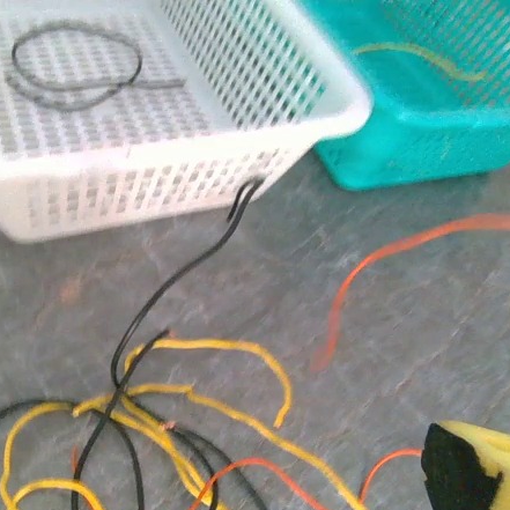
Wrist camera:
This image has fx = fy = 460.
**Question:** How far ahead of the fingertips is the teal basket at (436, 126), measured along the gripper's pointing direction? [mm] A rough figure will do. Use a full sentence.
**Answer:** The forward distance from the fingertips along the gripper's axis to the teal basket at (436, 126) is 229 millimetres.

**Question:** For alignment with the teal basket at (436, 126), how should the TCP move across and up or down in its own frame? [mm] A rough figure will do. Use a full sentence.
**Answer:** The sideways and vertical offset from the gripper's axis to the teal basket at (436, 126) is 148 millimetres to the right and 35 millimetres up.

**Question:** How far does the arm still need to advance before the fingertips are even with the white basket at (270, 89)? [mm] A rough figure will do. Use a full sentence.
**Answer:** Depth-wise, along the approach, the white basket at (270, 89) lies in front of the fingers by 305 millimetres.

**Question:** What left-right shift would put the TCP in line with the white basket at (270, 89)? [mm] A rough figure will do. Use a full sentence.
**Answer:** The lateral move that lines the hand up with the white basket at (270, 89) is 52 millimetres to the right.

